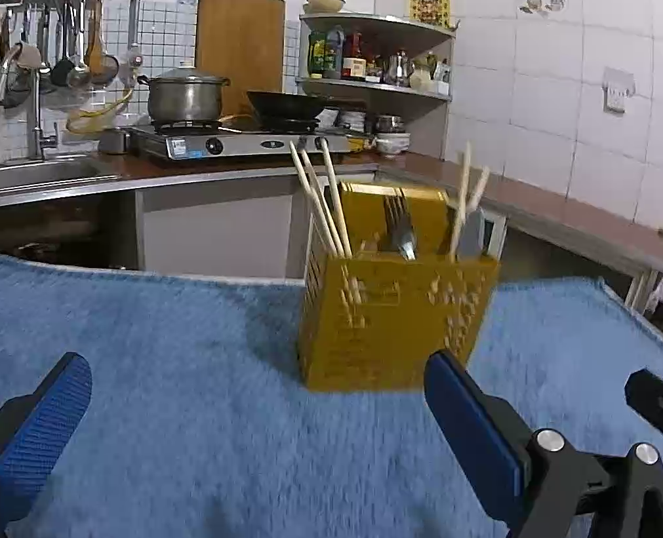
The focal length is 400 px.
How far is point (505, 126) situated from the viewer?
63.65 inches

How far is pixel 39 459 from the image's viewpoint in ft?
0.219

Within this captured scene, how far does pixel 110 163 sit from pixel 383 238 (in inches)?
39.99

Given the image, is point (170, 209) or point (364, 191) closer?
point (364, 191)

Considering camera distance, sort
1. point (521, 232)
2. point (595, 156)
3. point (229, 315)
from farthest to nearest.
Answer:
point (595, 156), point (521, 232), point (229, 315)

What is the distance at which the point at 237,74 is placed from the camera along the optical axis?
1527 mm

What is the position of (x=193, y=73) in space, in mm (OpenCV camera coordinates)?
(-406, -605, 1090)

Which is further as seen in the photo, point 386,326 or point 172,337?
point 172,337

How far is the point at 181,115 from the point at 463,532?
1217 mm

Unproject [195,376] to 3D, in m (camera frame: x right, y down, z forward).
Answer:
(-0.113, 0.094, 0.325)

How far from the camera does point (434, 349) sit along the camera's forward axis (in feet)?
1.111

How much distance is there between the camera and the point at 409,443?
0.293 metres

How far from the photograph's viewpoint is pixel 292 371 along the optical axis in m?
0.357

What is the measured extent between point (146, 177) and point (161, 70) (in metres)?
0.692

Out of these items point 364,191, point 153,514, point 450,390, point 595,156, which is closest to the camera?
point 450,390

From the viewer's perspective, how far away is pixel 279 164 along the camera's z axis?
122.2cm

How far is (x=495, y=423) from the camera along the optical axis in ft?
0.266

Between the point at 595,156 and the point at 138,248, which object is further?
the point at 595,156

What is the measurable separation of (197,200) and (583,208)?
53.75 inches

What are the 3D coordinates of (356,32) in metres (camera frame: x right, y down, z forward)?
(0.154, -1.061, 1.621)

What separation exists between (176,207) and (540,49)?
1586mm

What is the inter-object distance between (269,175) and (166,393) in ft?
3.100

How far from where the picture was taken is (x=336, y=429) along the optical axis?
0.299m
